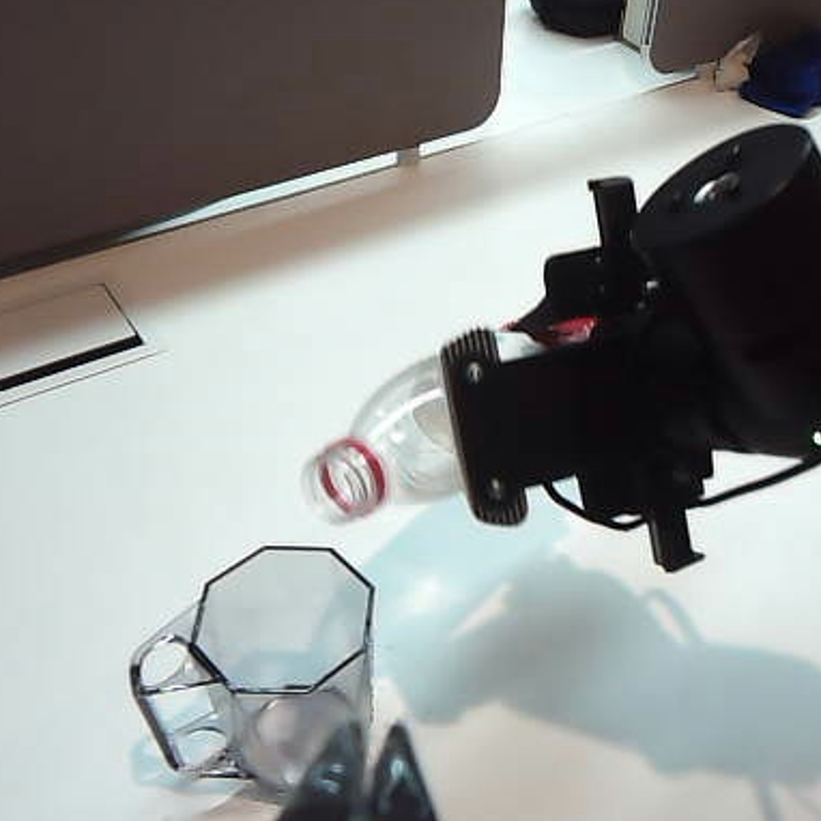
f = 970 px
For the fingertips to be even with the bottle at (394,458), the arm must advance 26.8 centimetres.
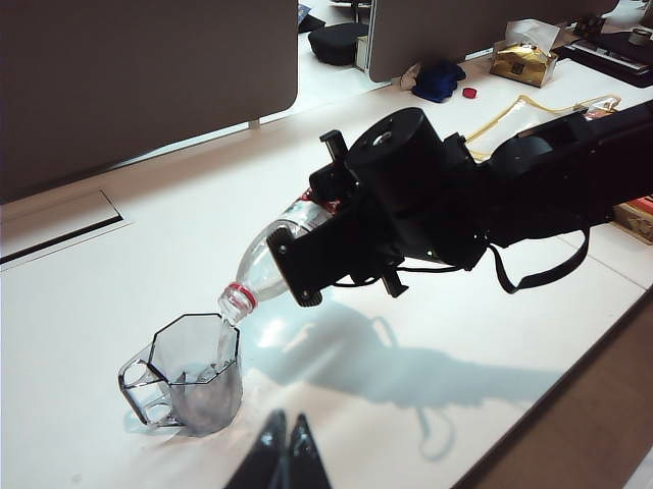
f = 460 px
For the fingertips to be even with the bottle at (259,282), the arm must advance 28.3 centimetres.
